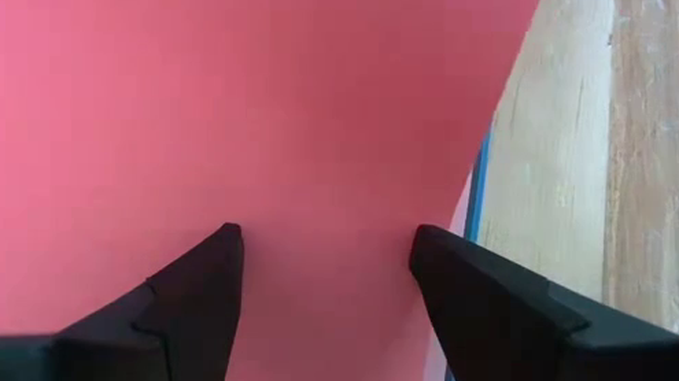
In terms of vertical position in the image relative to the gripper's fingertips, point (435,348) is further down.
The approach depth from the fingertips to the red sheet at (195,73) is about 1.4 cm.
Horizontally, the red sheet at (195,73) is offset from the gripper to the left.
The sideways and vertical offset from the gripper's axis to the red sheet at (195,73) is 3.4 cm to the left and 4.1 cm up.
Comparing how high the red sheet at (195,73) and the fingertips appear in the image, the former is higher.
